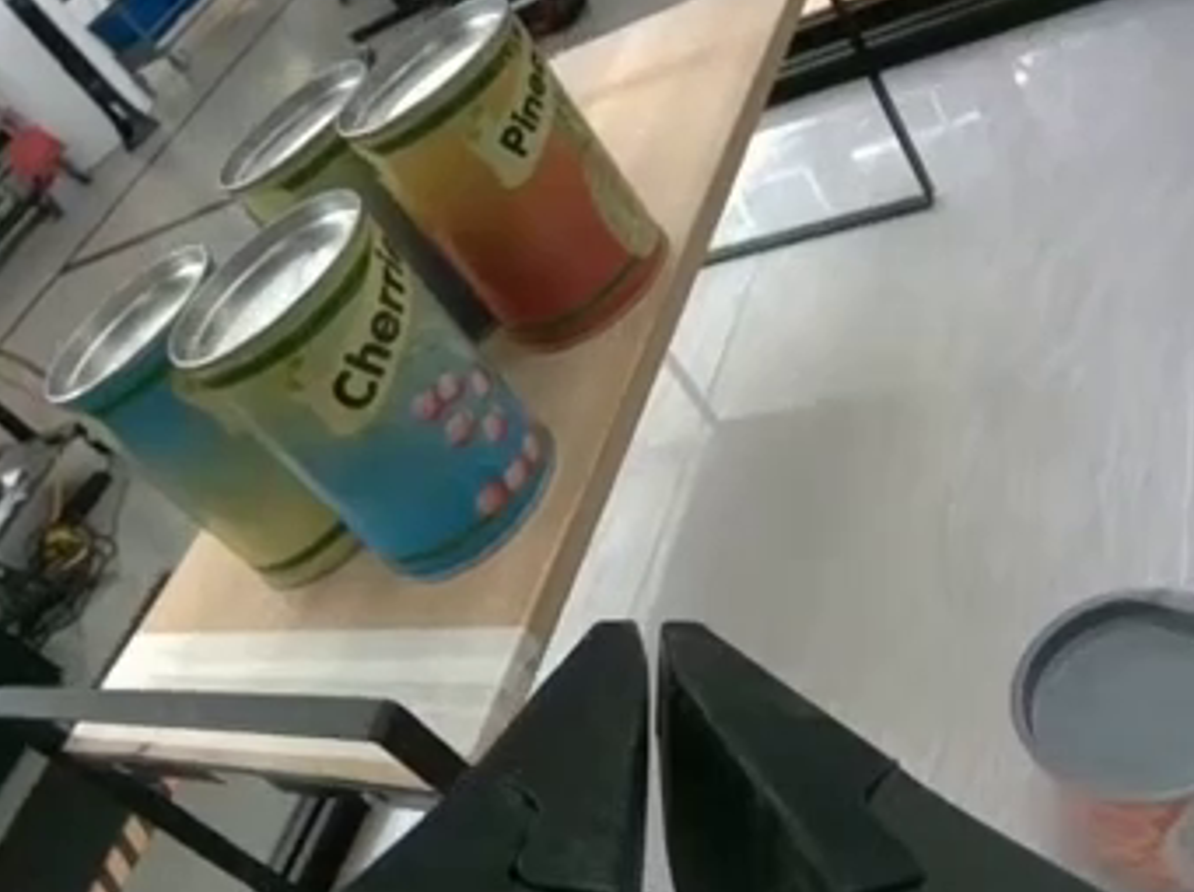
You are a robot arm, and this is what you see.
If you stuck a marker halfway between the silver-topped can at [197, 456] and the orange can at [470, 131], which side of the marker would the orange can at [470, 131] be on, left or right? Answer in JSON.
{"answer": "right"}
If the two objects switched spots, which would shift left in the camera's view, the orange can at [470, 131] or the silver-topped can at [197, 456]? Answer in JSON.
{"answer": "the orange can"}
